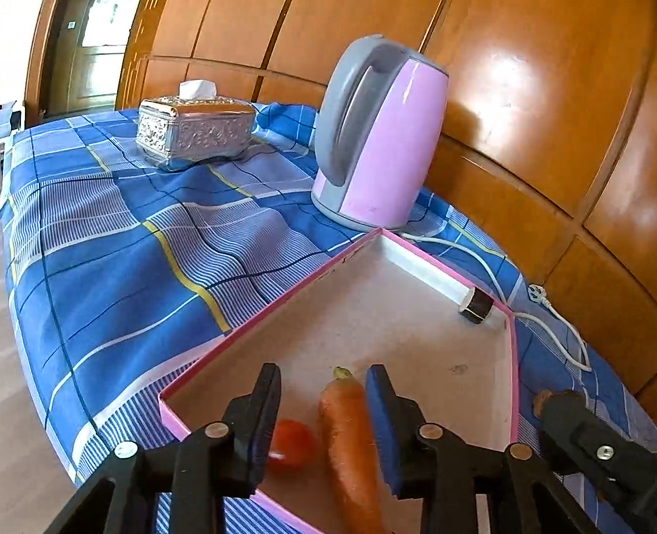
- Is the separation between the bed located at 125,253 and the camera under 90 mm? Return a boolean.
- false
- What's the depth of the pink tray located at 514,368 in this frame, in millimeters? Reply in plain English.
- In this image, the depth of the pink tray located at 514,368 is roughly 223 mm.
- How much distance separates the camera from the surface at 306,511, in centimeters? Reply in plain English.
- The camera is separated from the surface at 306,511 by 11.3 cm.
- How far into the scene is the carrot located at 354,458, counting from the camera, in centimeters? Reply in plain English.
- Along the camera's viewing axis, the carrot located at 354,458 is 12.6 cm out.
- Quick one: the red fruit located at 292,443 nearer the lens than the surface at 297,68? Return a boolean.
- true
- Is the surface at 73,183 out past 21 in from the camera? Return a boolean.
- false
